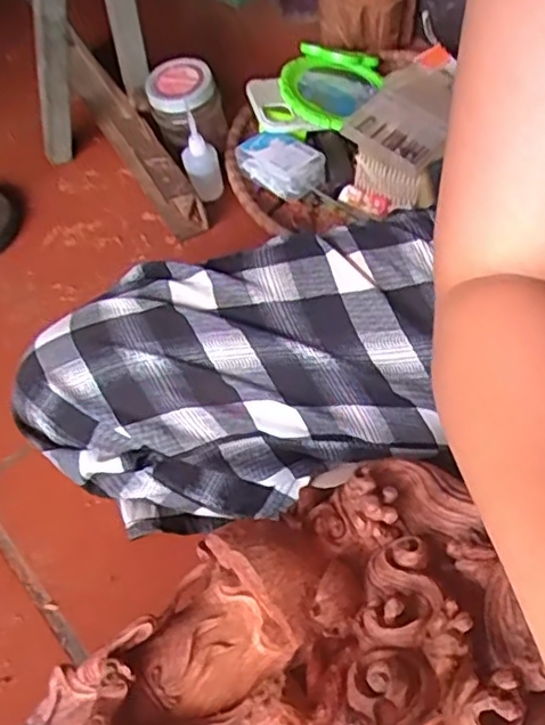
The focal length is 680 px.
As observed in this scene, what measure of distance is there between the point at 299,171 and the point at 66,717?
0.570 metres

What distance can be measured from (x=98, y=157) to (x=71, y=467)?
17.06 inches

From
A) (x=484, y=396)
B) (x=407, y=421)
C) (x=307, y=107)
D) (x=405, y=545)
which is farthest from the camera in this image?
(x=307, y=107)

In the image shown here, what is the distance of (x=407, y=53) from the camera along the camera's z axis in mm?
842

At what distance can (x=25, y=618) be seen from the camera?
53.3 centimetres

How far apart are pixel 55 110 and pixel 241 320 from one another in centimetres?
42.0

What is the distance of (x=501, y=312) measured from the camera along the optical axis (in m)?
0.254

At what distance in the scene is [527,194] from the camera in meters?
0.243

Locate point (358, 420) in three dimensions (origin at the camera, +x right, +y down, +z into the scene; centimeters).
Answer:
(5.9, 4.0, 45.7)

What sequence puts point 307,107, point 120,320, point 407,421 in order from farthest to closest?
1. point 307,107
2. point 120,320
3. point 407,421

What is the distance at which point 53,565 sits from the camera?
555mm

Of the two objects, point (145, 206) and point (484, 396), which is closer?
point (484, 396)

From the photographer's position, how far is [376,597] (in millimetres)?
306

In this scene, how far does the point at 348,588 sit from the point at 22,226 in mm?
600

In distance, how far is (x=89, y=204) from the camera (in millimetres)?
789

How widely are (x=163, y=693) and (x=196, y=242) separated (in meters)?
0.527

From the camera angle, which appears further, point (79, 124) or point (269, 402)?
point (79, 124)

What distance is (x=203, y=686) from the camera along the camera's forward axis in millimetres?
299

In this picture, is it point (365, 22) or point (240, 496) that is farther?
point (365, 22)

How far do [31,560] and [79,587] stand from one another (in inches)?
1.83

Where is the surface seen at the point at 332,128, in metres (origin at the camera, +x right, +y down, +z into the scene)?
(0.066, -0.245, 0.757)

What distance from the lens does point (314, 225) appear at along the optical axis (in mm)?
745

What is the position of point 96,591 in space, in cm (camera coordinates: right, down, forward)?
(-14.0, 18.4, 54.5)
